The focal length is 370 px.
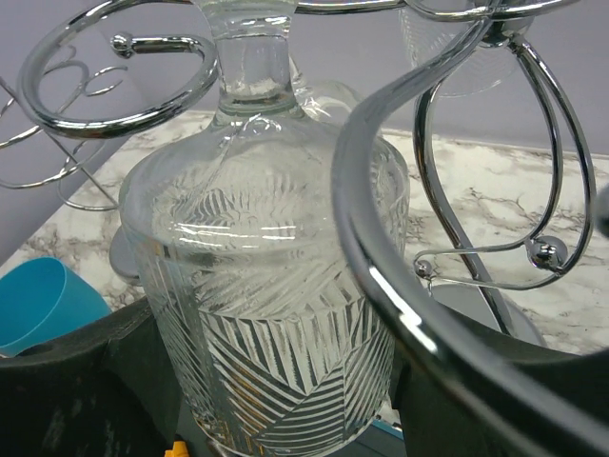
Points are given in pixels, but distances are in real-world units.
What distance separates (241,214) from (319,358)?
0.120 ft

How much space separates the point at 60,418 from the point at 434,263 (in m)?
0.391

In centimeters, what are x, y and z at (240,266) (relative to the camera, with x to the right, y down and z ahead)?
(-1.3, 0.7, 7.1)

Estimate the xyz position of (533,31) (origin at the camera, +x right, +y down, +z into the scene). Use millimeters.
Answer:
(238, -210, 388)

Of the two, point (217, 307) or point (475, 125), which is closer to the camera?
point (217, 307)

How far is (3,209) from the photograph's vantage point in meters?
0.631

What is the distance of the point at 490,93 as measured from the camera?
459mm

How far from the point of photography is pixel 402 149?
53.0 cm

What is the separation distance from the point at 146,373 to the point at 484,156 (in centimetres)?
49.3

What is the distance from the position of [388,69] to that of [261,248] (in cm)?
49.8

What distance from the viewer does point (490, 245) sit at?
1.327 feet

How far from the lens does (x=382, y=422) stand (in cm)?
28.7

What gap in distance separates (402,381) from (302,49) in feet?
1.717

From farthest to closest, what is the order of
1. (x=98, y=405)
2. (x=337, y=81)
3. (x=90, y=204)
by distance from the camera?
(x=90, y=204) > (x=337, y=81) > (x=98, y=405)

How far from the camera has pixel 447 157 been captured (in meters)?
0.500

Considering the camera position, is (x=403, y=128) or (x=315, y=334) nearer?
(x=315, y=334)

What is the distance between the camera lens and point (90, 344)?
0.080 metres

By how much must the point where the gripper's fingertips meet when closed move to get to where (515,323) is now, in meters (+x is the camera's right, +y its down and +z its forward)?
(0.201, 0.067, 0.198)

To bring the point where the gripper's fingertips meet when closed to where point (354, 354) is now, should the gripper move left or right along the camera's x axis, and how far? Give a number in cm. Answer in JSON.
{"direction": "right", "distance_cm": 1.7}

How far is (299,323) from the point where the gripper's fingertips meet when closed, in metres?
0.072

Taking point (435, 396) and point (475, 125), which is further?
point (475, 125)

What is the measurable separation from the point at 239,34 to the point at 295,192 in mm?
36

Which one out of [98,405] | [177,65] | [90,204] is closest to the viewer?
[98,405]

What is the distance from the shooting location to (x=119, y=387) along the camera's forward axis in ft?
0.272

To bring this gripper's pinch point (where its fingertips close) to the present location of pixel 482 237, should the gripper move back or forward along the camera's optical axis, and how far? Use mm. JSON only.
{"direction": "forward", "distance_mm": 264}

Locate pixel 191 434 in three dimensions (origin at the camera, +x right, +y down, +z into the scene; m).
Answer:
(-0.099, 0.173, 0.315)

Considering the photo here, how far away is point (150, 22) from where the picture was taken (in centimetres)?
63.3
